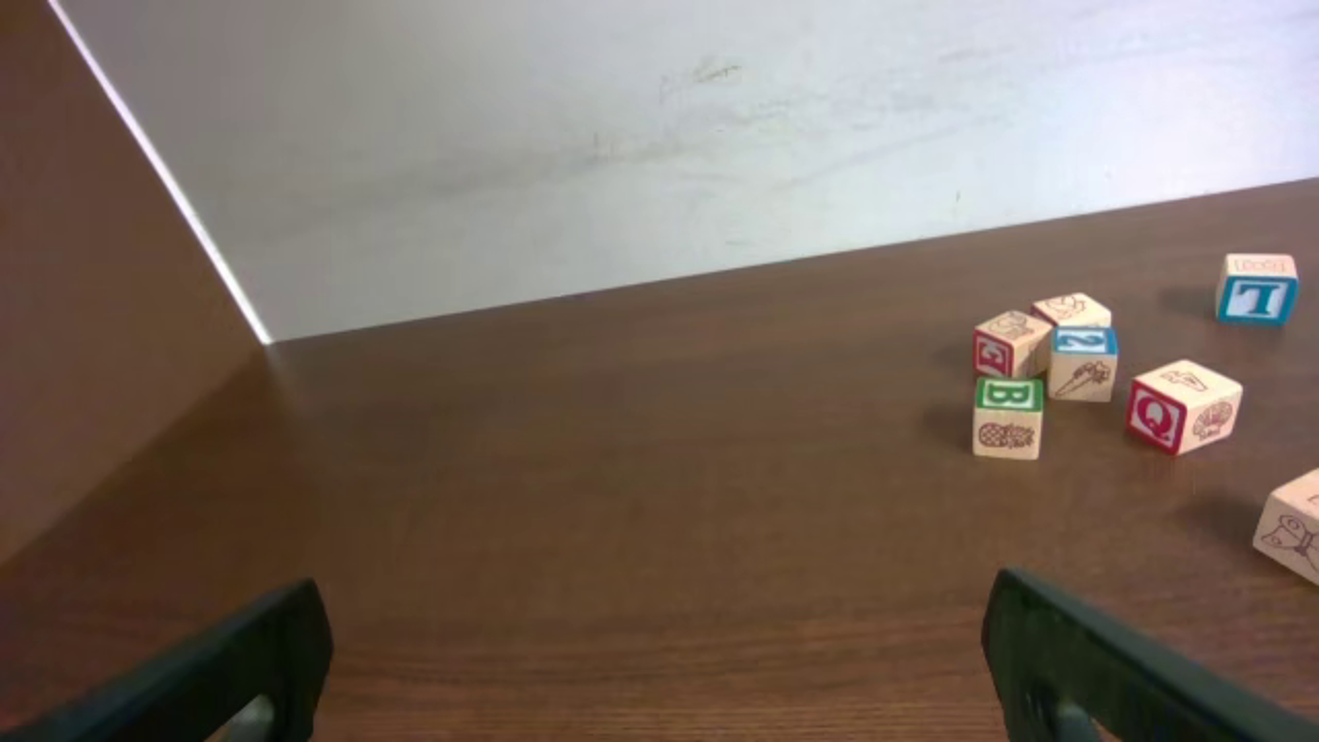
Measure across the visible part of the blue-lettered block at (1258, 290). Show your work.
Physical size ≈ 4.0 cm
Edges: (1258, 254), (1258, 322)
Size in the image = 322 − 254 = 68 px
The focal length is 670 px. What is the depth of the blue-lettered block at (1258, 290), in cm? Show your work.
Distance from the camera = focal length × physical size / size in the image = 670 × 4.0 / 68 = 39.4 cm
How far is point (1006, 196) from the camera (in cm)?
56.3
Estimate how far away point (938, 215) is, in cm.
57.7
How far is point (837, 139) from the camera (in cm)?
55.0
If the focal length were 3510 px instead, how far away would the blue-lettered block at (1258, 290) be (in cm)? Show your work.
Distance from the camera = focal length × physical size / size in the image = 3510 × 4.0 / 68 = 206.5 cm
